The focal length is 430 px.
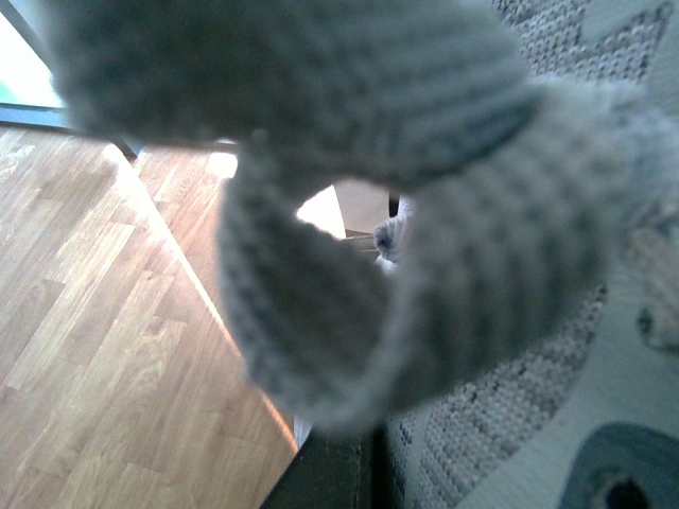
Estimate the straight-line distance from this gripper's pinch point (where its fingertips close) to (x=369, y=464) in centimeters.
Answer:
3.7

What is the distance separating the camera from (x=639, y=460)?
52 millimetres

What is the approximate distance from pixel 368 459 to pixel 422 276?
0.032m

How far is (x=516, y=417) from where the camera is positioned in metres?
0.064

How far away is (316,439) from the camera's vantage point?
69 mm

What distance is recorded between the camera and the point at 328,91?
5.6 centimetres

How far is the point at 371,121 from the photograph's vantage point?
5.7cm

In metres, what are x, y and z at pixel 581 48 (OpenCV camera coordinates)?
(0.038, -0.033, 0.066)

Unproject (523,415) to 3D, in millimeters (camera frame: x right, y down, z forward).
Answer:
(28, 23, 64)

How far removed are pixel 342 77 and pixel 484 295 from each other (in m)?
0.034

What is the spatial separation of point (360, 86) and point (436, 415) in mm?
56

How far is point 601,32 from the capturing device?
0.208ft

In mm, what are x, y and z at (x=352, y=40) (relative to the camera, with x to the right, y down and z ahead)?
(2, -29, 55)

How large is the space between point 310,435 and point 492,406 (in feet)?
0.099

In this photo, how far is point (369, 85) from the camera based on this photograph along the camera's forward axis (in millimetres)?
56

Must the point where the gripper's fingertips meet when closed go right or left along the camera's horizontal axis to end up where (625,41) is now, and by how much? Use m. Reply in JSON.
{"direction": "right", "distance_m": 0.033}

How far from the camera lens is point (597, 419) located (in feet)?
0.185

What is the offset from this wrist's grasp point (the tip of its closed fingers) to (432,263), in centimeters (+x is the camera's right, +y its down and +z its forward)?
(0.3, -2.1, -4.5)

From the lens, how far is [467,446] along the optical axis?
7.0cm
